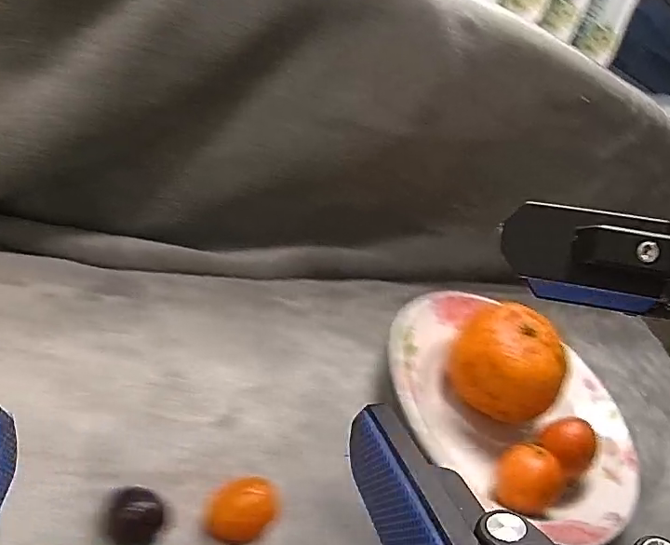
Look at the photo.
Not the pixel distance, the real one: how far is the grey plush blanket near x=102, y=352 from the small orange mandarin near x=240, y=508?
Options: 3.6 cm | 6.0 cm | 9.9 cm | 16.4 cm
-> 9.9 cm
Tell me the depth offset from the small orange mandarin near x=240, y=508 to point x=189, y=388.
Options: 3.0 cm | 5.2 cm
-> 5.2 cm
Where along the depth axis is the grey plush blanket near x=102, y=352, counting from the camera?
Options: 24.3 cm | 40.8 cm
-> 24.3 cm
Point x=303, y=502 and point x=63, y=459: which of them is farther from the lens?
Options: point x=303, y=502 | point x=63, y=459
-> point x=303, y=502
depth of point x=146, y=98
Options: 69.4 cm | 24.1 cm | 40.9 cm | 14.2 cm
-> 24.1 cm
